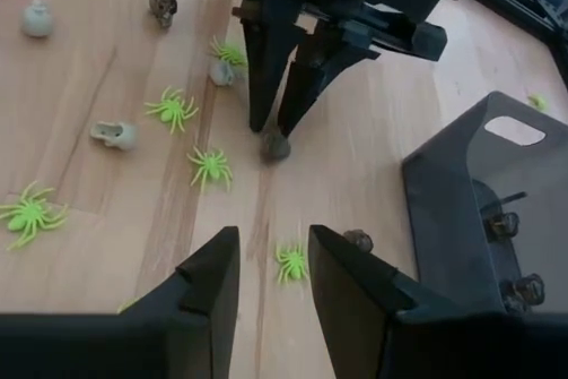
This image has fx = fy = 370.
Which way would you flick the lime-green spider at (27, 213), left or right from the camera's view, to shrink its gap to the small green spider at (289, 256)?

right

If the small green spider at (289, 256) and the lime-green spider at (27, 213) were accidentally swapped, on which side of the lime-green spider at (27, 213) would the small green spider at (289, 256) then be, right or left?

left

